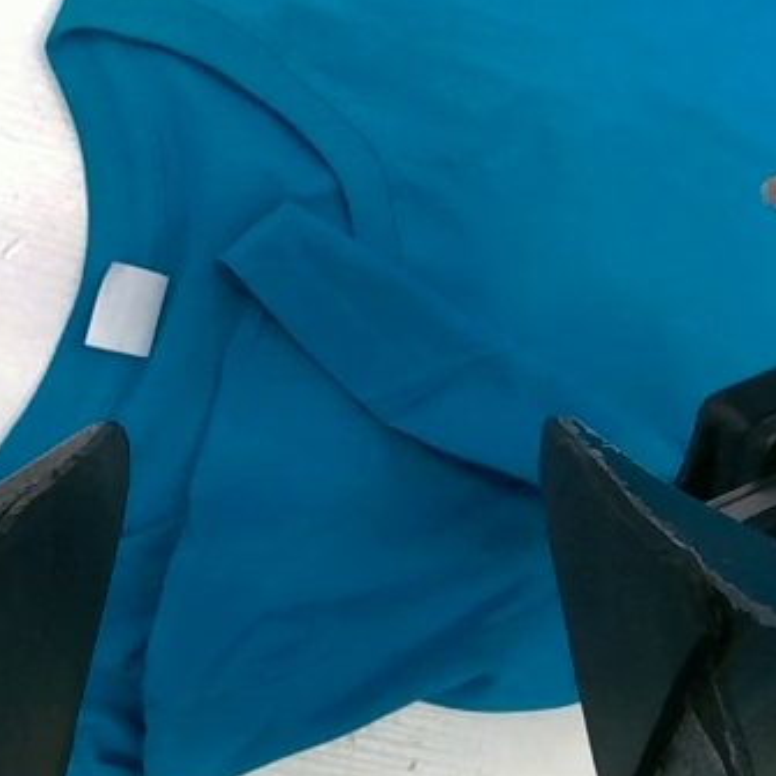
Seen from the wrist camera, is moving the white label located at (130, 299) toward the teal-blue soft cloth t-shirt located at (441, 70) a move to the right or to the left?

right

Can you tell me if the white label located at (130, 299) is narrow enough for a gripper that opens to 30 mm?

yes

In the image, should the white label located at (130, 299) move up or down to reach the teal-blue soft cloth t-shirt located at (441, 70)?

up

